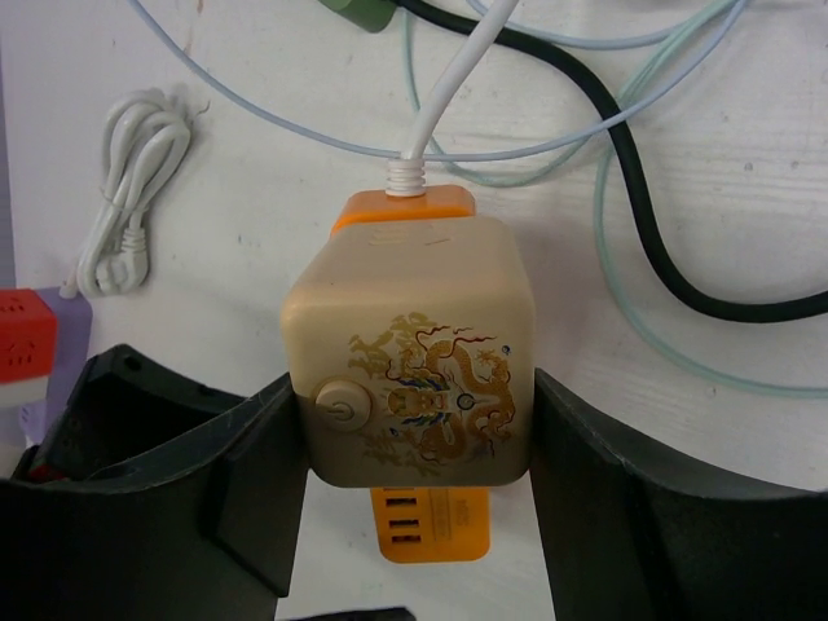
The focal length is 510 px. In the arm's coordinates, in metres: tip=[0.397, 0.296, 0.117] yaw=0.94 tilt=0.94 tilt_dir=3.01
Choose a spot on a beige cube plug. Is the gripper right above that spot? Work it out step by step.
Beige cube plug: at (409, 316)
Where the gripper would land: (419, 379)
Offset right in the image ≈ 0.018 m
Offset up in the image ≈ 0.022 m
Image right, in the arm's axes = (cos(yaw), sin(yaw)) = (cos(0.94), sin(0.94)) = (0.590, 0.808)
Image up, in the arm's axes = (-sin(yaw), cos(yaw)) = (-0.808, 0.590)
Move = offset right * image right + offset up * image up = 0.018 * (0.590, 0.808) + 0.022 * (-0.808, 0.590) = (-0.007, 0.028) m
Goal = tip + move = (0.397, 0.296) + (-0.007, 0.028) = (0.390, 0.324) m
Length of the move = sqrt((-0.007)^2 + 0.028^2) = 0.029 m
Lined up (within 0.02 m)? 0.029 >= 0.02, so no
